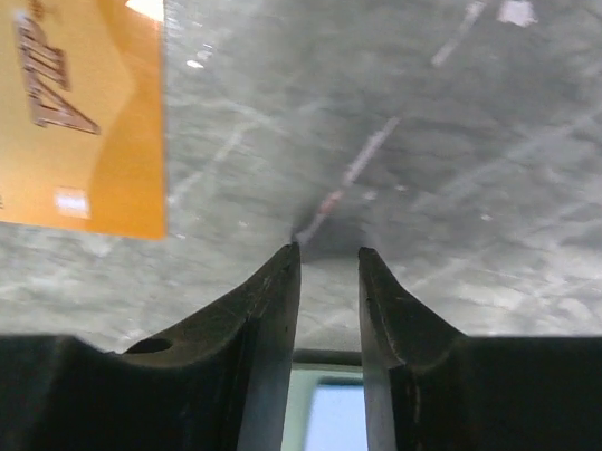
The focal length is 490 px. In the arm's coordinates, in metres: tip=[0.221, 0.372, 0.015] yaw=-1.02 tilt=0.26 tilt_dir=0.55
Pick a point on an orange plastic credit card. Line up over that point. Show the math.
Orange plastic credit card: at (36, 2)
Going straight down, the gripper lands at: (327, 248)
Error right in the picture ≈ -0.062 m
Error up in the picture ≈ 0.075 m
Picture right, in the arm's axes = (cos(yaw), sin(yaw)) = (cos(-1.02), sin(-1.02)) = (0.523, -0.852)
Picture up, in the arm's axes = (-sin(yaw), cos(yaw)) = (0.852, 0.523)
Move = error right × picture right + error up × picture up = -0.062 × (0.523, -0.852) + 0.075 × (0.852, 0.523) = (0.031, 0.092) m
Goal = tip + move = (0.221, 0.372) + (0.031, 0.092) = (0.252, 0.464) m
Length of the move = √(0.031² + 0.092²) = 0.097 m
Lined up to begin with (within 0.02 m)? 0.097 ≥ 0.02, so no
